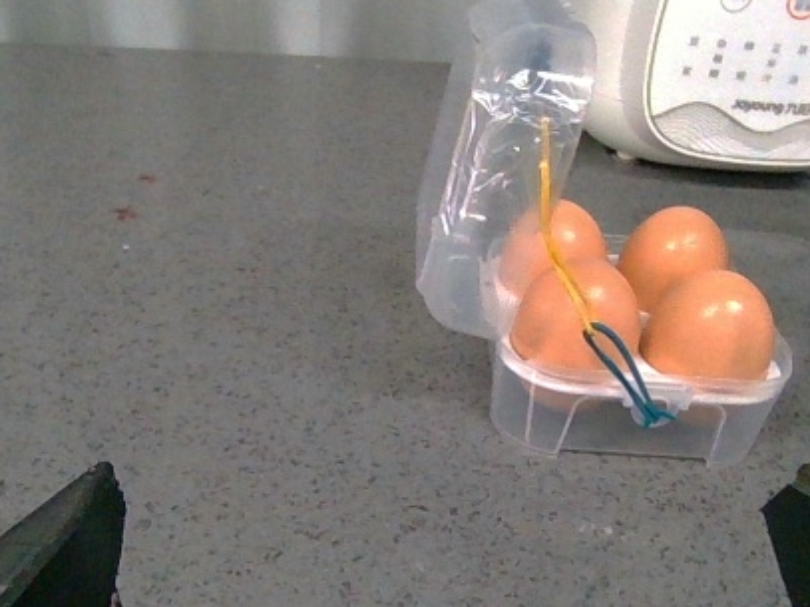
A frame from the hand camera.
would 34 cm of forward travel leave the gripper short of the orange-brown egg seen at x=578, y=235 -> no
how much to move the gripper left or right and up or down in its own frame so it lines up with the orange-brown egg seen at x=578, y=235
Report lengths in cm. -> It's 6.3 cm right and 4.4 cm down.
